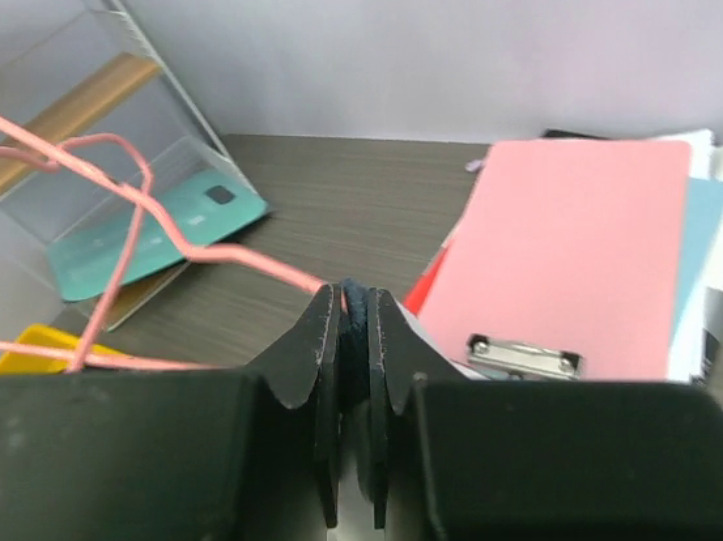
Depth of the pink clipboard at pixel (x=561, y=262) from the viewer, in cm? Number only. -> 49.9
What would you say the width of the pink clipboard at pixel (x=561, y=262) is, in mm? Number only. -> 217
